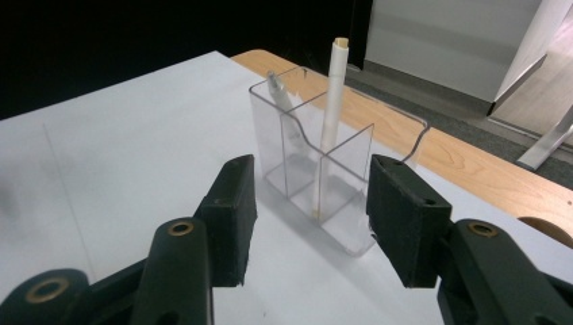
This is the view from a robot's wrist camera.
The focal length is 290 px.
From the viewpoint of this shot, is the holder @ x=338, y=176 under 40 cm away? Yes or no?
yes
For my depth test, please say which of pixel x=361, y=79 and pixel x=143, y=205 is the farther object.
pixel x=361, y=79
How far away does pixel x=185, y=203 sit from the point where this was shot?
28.3 cm
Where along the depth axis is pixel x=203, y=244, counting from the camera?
6.3 cm
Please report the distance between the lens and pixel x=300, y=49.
141.7 cm
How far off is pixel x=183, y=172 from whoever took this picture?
31.5 cm
